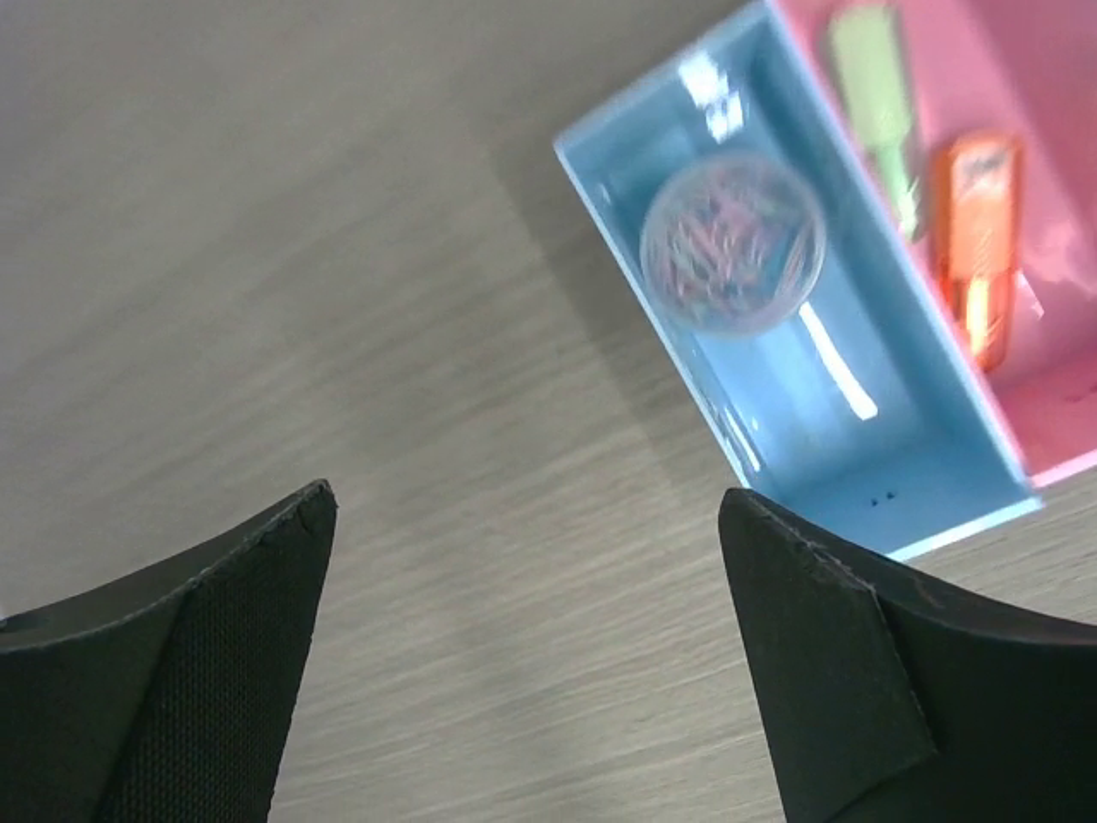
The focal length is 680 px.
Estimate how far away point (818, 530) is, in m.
0.115
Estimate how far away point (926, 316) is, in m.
0.197
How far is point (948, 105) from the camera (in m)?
0.244
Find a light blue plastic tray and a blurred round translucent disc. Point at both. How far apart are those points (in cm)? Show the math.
Light blue plastic tray: at (866, 455), depth ≈ 27.5 cm
Blurred round translucent disc: at (731, 240), depth ≈ 23.3 cm
Gap across the image ≈ 10.2 cm
Depth gap = 27.5 - 23.3 = 4.2 cm
Total distance = √(gap across the image² + depth gap²) = √(10.2² + 4.2²) = 11.0 cm
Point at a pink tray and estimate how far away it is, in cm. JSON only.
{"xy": [1048, 396], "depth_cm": 24.6}
